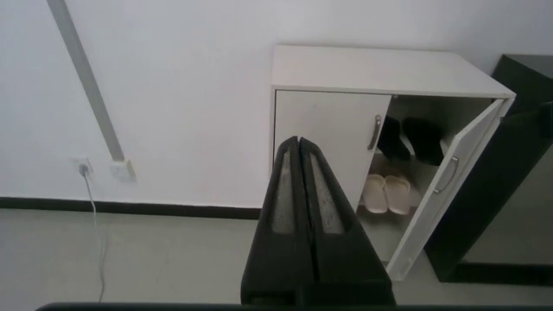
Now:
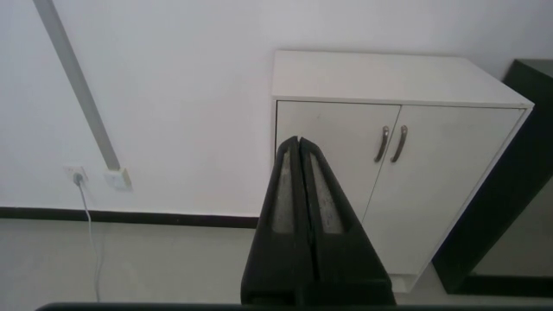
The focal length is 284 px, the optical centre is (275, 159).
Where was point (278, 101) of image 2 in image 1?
[277, 90]
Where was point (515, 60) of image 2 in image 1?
[503, 55]
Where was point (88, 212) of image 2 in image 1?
[93, 203]
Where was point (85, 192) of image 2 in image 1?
[90, 182]
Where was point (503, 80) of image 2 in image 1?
[490, 74]
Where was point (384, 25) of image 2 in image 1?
[378, 21]
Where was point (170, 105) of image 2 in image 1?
[174, 98]
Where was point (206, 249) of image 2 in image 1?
[207, 239]
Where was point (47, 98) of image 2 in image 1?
[55, 91]
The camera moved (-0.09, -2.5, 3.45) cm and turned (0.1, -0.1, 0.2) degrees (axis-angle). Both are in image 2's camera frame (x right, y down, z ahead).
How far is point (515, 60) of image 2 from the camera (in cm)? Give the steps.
In image 1: (503, 55)
Lens distortion: small
Corrected for the turn = (503, 55) rotated by (-0.1, 0.1, -0.2) degrees = (503, 55)
Parallax in x = 503 − 515 = -12 px
Pixels from centre = 503 − 275 = 228 px
Depth = (focal length × move right − pixels from centre × move ahead) ÷ parallax = (284 × (-0.09) − 228 × 3.45) ÷ (-12) = (-25.56 − 786.6) ÷ (-12) = -812.16 ÷ (-12) = 67.7 cm
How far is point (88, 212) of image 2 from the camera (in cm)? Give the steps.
In image 1: (93, 203)
Lens distortion: small
Corrected for the turn = (93, 203) rotated by (-0.1, 0.1, -0.2) degrees = (94, 204)
Parallax in y = 204 − 212 = -8 px, too small to triangulate
Depth by eye ≈ 107.3 cm
